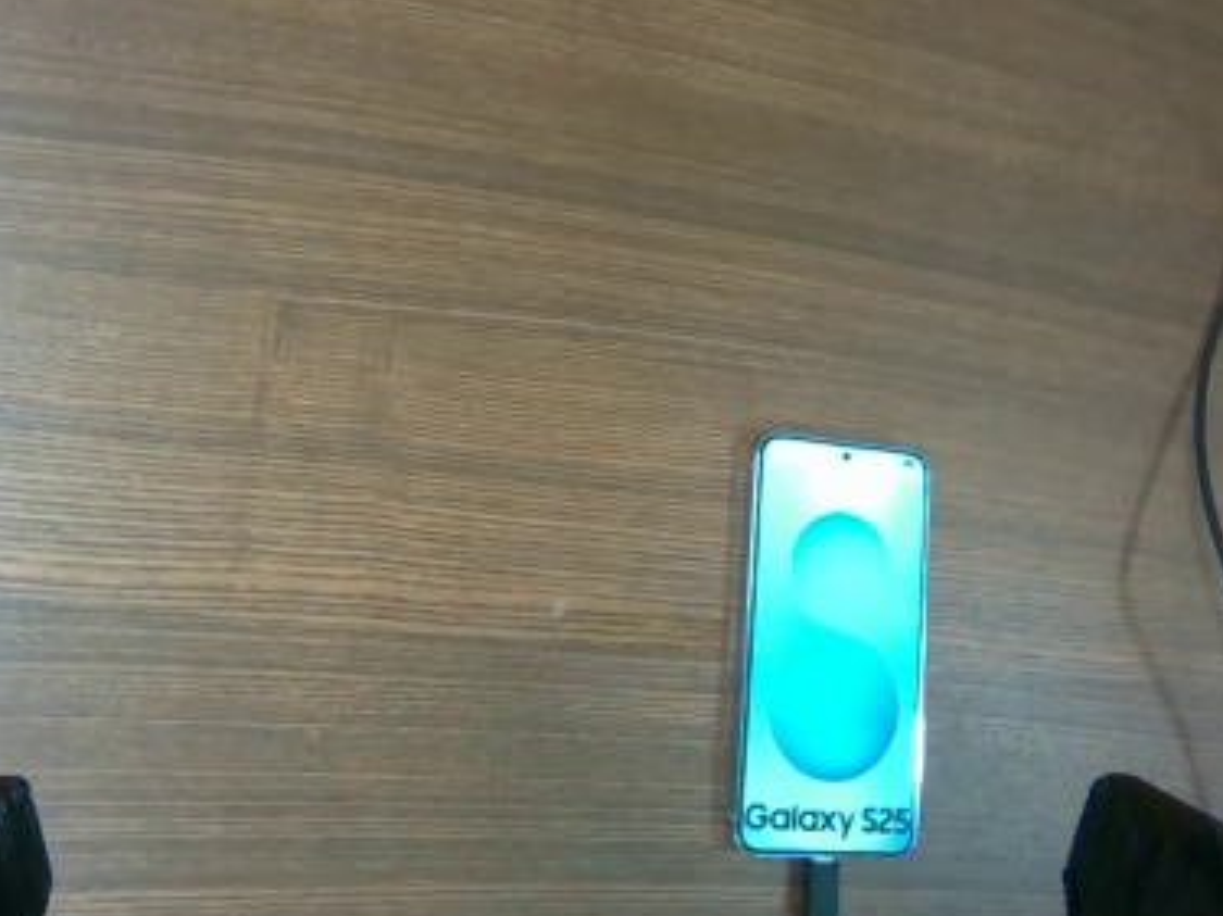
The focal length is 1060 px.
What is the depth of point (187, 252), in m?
0.339
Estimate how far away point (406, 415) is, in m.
0.352
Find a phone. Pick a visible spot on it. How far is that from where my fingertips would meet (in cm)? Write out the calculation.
Where the fingertips would meet: at (556, 833), depth ≈ 9.5 cm
Phone: at (843, 493), depth ≈ 38.4 cm
Forward = object depth - fingertip depth = 38.4 - 9.5 = 28.9 cm
Right of the fingertips ≈ 10.1 cm
Down from the fingertips ≈ -2.1 cm
Straight-line distance = sqrt(forward^2 + right^2 + down^2) = sqrt(28.9^2 + 10.1^2 + (-2.1)^2) = 30.7 cm
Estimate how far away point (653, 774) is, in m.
0.360
